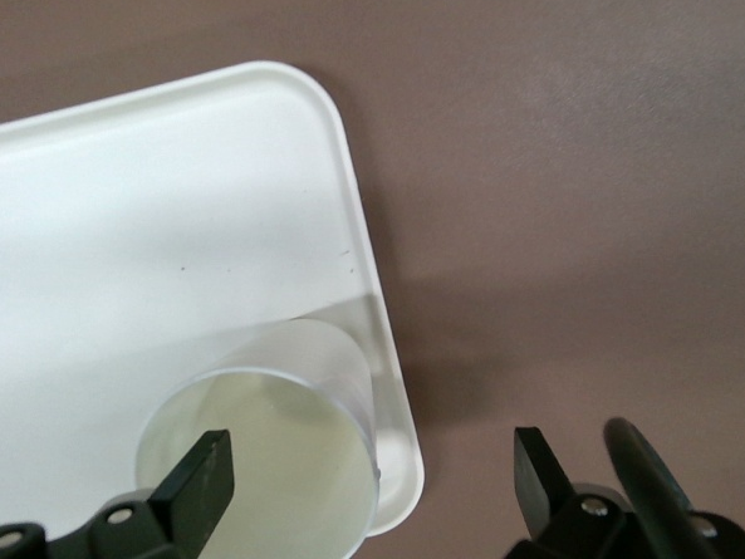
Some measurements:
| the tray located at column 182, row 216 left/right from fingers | Left 0.088m |
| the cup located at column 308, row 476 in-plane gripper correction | Left 0.025m, then down 0.023m |
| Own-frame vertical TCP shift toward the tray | Up |
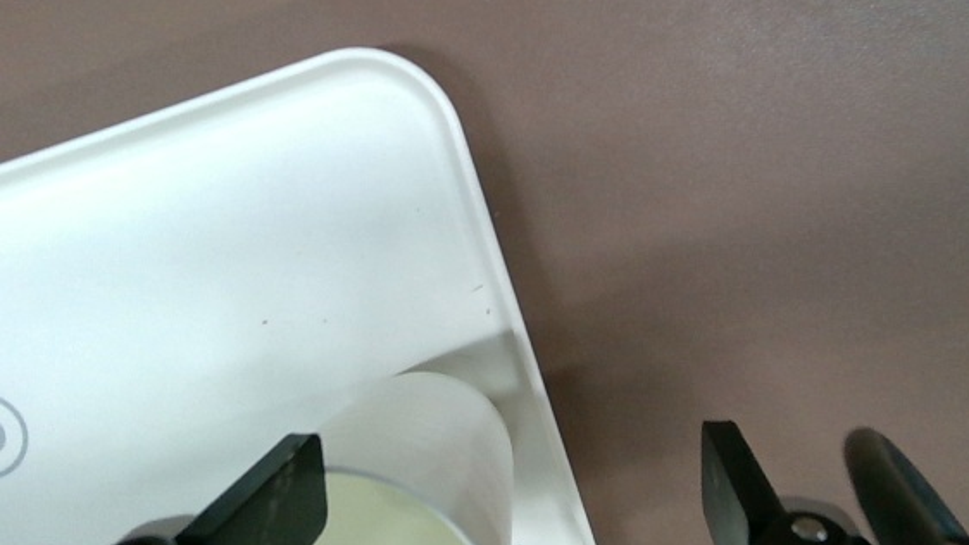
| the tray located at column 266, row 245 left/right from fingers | Left 0.085m |
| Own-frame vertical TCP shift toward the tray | Up |
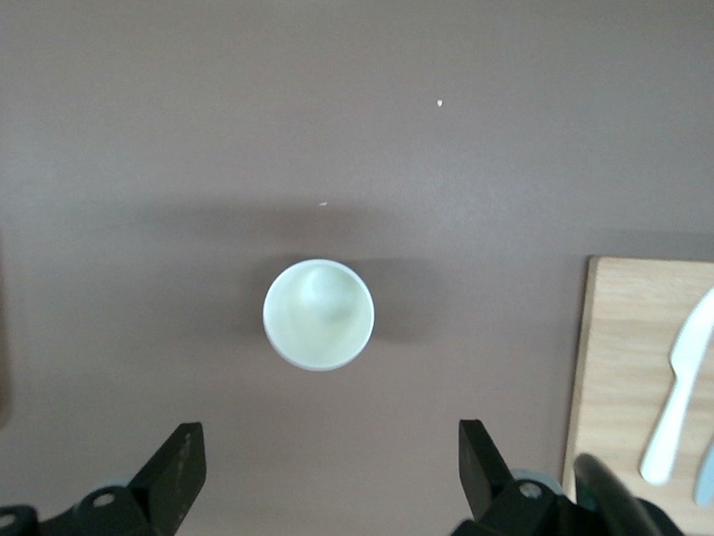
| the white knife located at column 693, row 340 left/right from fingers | Right 0.285m |
